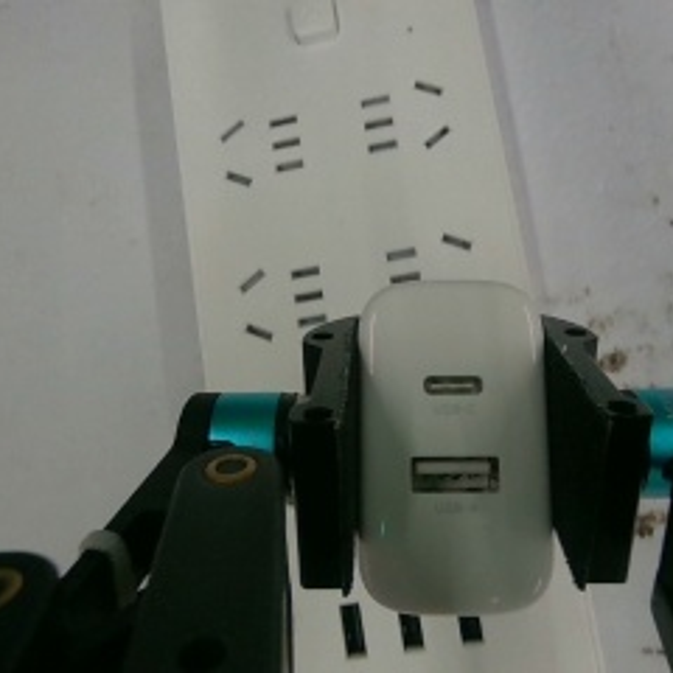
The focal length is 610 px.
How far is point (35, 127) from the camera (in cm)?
20.5
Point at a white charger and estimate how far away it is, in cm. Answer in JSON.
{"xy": [458, 548], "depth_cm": 9.3}
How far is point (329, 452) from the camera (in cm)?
7.8
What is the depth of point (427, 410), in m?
0.10
